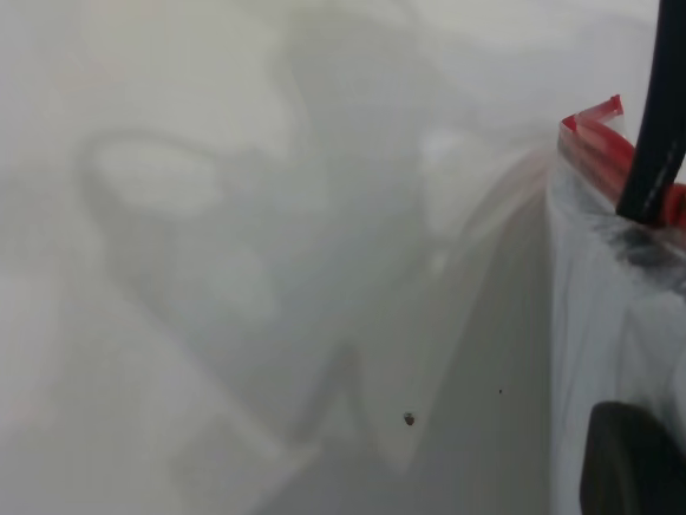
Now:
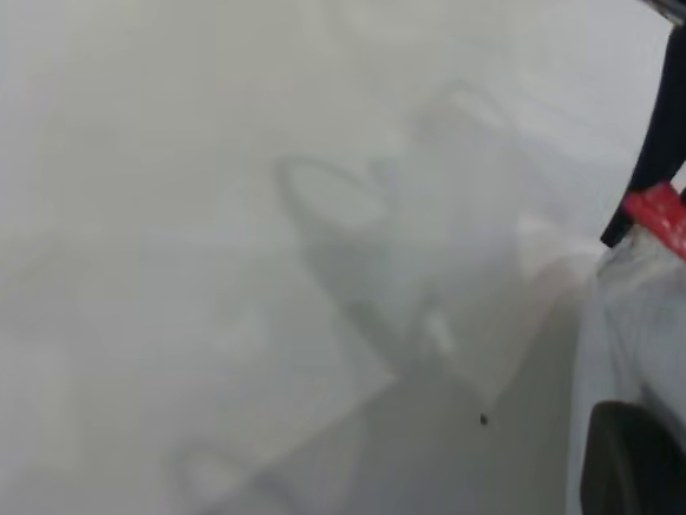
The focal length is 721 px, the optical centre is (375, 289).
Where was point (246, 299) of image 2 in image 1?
[86, 338]
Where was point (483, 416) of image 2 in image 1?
[410, 415]
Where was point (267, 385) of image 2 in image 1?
[126, 447]
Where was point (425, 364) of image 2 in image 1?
[331, 364]
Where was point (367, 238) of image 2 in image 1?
[243, 216]
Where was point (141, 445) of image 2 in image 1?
out of view
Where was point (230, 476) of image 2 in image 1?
out of view
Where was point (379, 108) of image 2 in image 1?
[242, 39]
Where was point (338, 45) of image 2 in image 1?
out of view
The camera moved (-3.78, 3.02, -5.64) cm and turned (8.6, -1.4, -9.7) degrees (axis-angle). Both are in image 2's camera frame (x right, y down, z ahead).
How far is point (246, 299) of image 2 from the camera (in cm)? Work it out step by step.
Match in image 1: (86, 338)
Lens distortion: small
Without the rotation = (86, 338) rotated by (-8.6, 1.4, 9.7) degrees = (88, 398)
Parallax in x = 88 - 246 = -158 px
Pixels from centre = 88 - 375 = -287 px
Depth = (focal length * move right - pixels from centre * move ahead) / parallax = (721 * (-3.78) - (-287) * (-5.64)) / (-158) = (-2725.38 - 1618.68) / (-158) = -4344.06 / (-158) = 27.5 cm
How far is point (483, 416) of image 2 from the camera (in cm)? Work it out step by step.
Match in image 1: (410, 415)
Lens distortion: small
Without the rotation = (410, 415) rotated by (-8.6, 1.4, 9.7) degrees = (397, 536)
Parallax in y = 536 - 416 = 120 px
Pixels from centre = 536 - 289 = 247 px
Depth = (focal length * move down - pixels from centre * move ahead) / parallax = (721 * 3.02 - 247 * (-5.64)) / 120 = (2177.42 - (-1393.08)) / 120 = 3570.5 / 120 = 29.8 cm
